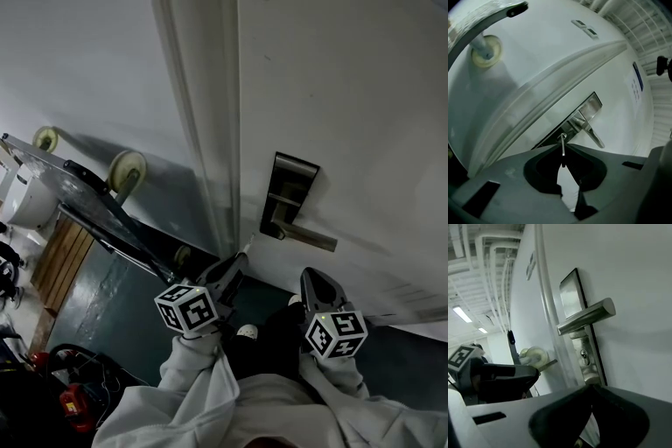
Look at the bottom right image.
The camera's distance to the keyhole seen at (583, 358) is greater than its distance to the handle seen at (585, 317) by 107 millimeters.
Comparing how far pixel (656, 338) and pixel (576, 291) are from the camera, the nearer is pixel (656, 338).
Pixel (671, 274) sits 54 millimeters from the camera.
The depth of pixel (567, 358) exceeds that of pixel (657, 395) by 245 millimeters.
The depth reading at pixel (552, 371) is 593 millimeters.
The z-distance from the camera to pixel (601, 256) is 135 millimeters.
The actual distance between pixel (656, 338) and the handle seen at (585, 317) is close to 103 millimeters.
